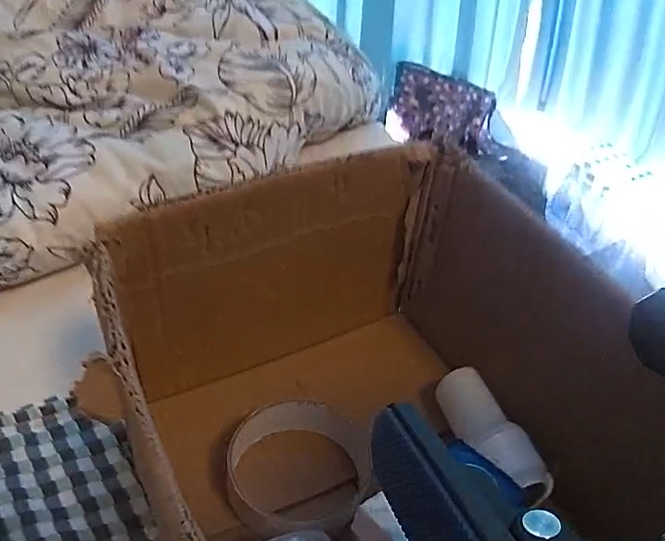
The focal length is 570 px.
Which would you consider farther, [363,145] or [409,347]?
[363,145]

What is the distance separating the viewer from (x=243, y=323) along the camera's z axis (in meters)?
0.349

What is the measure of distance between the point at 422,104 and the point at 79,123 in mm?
1565

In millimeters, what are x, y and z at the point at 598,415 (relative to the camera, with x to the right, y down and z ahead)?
(154, 78, 290)

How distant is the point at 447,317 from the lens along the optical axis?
0.393 meters

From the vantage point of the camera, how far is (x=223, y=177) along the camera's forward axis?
475 millimetres

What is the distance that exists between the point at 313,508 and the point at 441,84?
1.803 m

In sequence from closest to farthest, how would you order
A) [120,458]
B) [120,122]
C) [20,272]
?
1. [120,458]
2. [20,272]
3. [120,122]

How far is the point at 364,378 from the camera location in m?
0.391

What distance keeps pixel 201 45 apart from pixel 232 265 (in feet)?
1.055

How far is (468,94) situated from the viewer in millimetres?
1909

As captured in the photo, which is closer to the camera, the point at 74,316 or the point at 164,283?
the point at 164,283

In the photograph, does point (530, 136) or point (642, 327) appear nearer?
point (642, 327)

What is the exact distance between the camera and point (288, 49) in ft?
1.761

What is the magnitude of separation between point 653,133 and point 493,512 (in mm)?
2192

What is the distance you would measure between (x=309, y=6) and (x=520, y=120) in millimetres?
1733

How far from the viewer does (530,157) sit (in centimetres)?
191.5

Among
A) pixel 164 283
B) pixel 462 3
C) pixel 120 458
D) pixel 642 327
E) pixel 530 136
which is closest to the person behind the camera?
pixel 642 327

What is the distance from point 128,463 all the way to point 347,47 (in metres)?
0.501

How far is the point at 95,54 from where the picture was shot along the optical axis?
518mm

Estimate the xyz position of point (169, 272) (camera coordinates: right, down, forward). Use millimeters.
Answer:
(-86, 1, 292)

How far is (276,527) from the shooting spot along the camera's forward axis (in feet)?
0.951

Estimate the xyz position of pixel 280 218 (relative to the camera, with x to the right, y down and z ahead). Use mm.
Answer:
(-28, -28, 314)
